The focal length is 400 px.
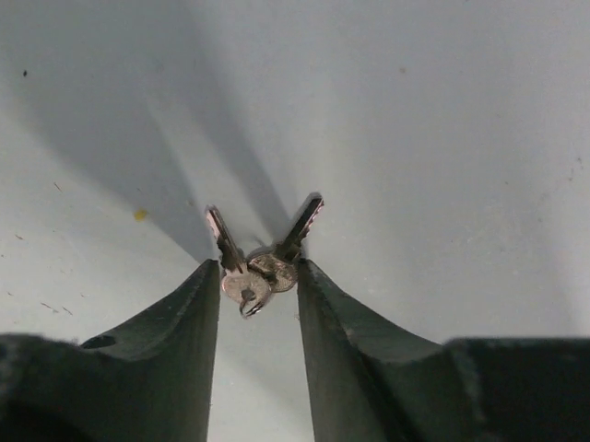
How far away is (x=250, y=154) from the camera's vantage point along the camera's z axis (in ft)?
0.406

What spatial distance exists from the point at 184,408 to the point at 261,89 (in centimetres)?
8.4

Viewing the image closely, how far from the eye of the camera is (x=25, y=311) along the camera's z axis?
0.160 metres

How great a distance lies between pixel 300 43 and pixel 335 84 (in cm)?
1.5

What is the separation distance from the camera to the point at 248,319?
16.4cm

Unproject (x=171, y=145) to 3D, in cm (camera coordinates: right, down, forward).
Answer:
(-3.9, -2.4, 12.1)

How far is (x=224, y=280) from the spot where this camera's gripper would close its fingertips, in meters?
0.015

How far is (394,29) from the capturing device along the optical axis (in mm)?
106

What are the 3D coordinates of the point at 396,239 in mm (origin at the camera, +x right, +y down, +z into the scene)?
(36, 7, 144)

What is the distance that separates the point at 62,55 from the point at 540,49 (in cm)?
13.0

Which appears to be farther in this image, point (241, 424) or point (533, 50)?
point (241, 424)

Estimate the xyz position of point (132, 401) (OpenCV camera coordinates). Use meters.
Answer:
(-0.022, 0.025, 0.052)

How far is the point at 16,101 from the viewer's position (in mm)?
111

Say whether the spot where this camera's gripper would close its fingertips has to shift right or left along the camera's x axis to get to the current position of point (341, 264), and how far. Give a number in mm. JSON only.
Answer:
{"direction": "right", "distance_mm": 31}

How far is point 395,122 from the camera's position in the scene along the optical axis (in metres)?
0.120

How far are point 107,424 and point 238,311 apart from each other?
0.114 metres

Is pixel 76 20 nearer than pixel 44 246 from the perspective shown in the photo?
Yes

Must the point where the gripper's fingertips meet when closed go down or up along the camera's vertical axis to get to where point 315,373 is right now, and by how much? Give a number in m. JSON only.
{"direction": "down", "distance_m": 0.023}

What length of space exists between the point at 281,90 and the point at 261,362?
0.123m

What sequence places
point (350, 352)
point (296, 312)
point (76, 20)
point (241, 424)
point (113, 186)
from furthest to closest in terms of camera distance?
point (241, 424)
point (296, 312)
point (113, 186)
point (76, 20)
point (350, 352)

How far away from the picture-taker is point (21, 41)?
10.3cm

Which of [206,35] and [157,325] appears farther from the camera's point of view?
[206,35]

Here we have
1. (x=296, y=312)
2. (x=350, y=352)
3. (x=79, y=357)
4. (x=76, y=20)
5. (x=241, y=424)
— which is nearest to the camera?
(x=79, y=357)

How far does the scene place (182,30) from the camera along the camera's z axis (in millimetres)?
103

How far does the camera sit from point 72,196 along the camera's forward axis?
0.426ft

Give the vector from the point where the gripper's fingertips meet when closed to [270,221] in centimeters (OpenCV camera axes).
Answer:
(0.5, -1.8, -1.1)
